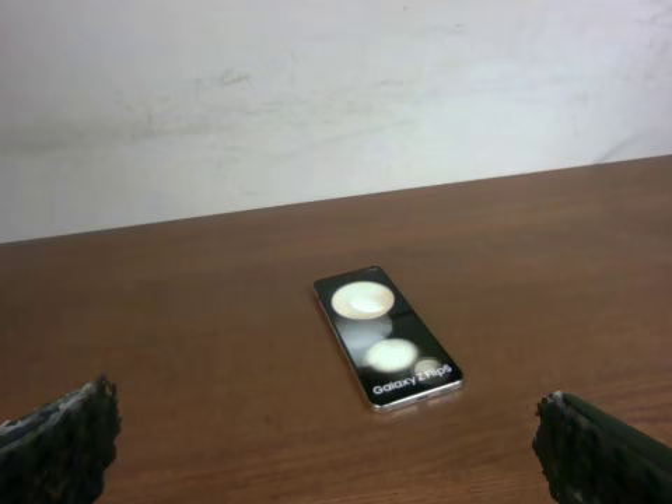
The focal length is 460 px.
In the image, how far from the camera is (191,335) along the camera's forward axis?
0.396 meters

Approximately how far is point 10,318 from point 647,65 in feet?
2.619

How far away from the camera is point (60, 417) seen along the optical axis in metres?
0.078

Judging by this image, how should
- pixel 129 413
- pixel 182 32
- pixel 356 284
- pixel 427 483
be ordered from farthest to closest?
pixel 182 32 → pixel 356 284 → pixel 129 413 → pixel 427 483

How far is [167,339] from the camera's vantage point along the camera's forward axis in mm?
394

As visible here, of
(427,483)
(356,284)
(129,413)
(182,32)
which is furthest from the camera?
(182,32)

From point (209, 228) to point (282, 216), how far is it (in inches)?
3.68

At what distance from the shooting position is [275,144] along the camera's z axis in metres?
0.580

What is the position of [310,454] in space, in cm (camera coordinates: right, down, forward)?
(-1.6, 12.6, 28.3)

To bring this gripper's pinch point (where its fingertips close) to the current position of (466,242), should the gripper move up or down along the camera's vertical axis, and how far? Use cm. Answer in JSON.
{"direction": "up", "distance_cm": 4.4}

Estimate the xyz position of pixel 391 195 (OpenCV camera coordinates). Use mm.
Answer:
(74, -76, 614)

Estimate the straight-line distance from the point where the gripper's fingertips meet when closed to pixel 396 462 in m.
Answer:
0.204

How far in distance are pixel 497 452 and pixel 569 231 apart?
304mm

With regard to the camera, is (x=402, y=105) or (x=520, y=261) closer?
(x=520, y=261)

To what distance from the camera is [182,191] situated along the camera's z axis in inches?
23.45

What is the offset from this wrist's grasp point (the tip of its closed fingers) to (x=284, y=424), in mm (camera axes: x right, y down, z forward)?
(-34, 82, 210)

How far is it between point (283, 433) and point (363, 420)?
53mm

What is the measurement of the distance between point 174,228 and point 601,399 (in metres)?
0.499

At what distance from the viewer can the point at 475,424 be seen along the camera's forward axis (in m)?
0.290

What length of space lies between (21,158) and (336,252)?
1.334 ft

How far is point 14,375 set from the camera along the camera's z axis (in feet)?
1.216

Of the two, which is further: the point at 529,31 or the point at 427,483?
the point at 529,31

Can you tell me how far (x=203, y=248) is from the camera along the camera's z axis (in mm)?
535

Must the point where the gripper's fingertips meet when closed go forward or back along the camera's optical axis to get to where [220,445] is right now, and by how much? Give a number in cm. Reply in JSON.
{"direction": "forward", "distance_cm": 19.9}

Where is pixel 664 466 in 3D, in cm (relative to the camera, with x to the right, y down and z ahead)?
(4.7, 3.1, 6.4)

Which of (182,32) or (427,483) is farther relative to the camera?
(182,32)

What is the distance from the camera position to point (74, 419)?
81 millimetres
